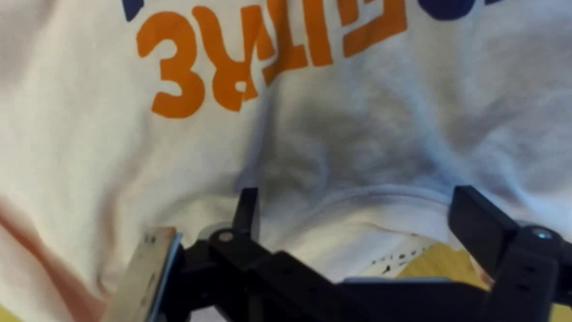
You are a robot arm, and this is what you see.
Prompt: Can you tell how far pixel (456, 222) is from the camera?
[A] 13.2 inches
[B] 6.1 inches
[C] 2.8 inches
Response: [B] 6.1 inches

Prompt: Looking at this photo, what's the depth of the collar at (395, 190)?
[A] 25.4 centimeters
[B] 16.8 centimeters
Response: [B] 16.8 centimeters

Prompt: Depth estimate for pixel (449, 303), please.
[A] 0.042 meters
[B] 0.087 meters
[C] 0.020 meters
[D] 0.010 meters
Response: [B] 0.087 meters

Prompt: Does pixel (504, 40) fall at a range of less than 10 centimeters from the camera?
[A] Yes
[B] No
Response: [B] No

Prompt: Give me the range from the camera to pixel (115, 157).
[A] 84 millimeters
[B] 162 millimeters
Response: [B] 162 millimeters

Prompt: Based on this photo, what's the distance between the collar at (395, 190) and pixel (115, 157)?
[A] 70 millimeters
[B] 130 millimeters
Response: [B] 130 millimeters

